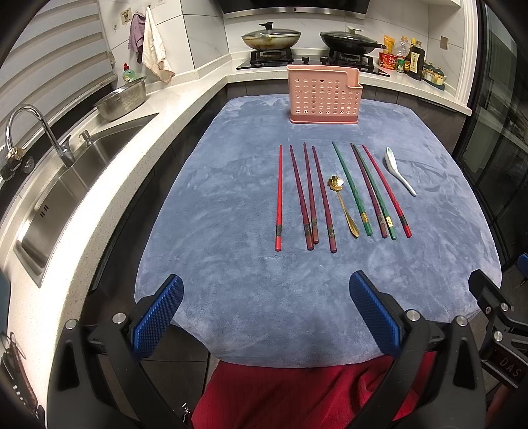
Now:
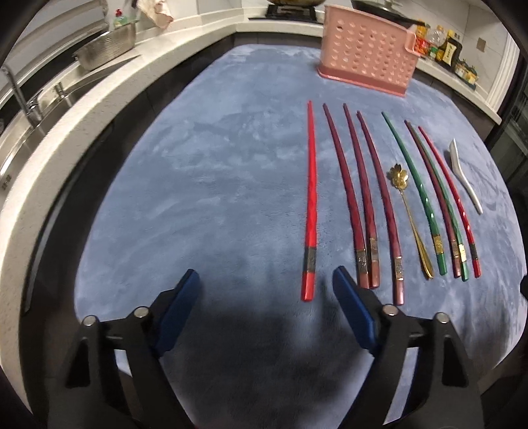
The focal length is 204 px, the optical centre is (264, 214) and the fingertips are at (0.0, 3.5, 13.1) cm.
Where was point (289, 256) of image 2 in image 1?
[268, 230]
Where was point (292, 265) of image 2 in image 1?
[269, 235]
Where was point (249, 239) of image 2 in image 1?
[247, 225]
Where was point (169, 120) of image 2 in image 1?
[193, 166]
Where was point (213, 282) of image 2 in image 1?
[230, 246]
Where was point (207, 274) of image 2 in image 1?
[227, 243]
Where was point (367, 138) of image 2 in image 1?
[316, 163]
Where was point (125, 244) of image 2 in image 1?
[177, 237]
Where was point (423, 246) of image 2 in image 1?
[352, 220]
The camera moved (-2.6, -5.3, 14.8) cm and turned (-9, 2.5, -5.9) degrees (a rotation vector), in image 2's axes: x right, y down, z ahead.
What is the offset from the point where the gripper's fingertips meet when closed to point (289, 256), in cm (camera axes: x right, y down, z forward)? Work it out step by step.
Same point in image 1: (268, 230)
Lens distortion: small
Corrected for the turn = (268, 230) rotated by (9, -2.5, 5.9) degrees = (259, 198)
Disparity in y = 198 - 256 = -58 px
Pixels from centre = 198 - 214 = -16 px
Depth = (focal length * move down - pixels from centre * move ahead) / disparity = (204 * (-5.3) - (-16) * 14.8) / (-58) = (-1081.2 - (-236.8)) / (-58) = -844.4 / (-58) = 14.6 cm
Right of the camera = (x - centre x) * depth / focal length = (289 - 264) * 14.6 / 204 = 1.8 cm
Down from the camera = (y - centre y) * depth / focal length = (256 - 214) * 14.6 / 204 = 3.0 cm
Offset = (right, down, depth) - fingertips = (1.8, 3.0, 14.6) - (0.0, 3.5, 13.1) = (1.8, -0.5, 1.5) cm
If I closed now, would that point be between the fingertips? maybe
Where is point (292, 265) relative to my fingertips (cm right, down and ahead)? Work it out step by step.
Same point in image 1: (269, 235)
Lens distortion: small
Corrected for the turn = (269, 235) rotated by (9, -2.5, 5.9) degrees = (260, 203)
Disparity in y = 203 - 265 = -62 px
Pixels from centre = 203 - 214 = -11 px
Depth = (focal length * move down - pixels from centre * move ahead) / disparity = (204 * (-5.3) - (-11) * 14.8) / (-62) = (-1081.2 - (-162.8)) / (-62) = -918.4 / (-62) = 14.8 cm
Right of the camera = (x - centre x) * depth / focal length = (292 - 264) * 14.8 / 204 = 2.0 cm
Down from the camera = (y - centre y) * depth / focal length = (265 - 214) * 14.8 / 204 = 3.7 cm
Offset = (right, down, depth) - fingertips = (2.0, 3.7, 14.8) - (0.0, 3.5, 13.1) = (2.0, 0.2, 1.7) cm
If I closed now, would that point be between the fingertips? no
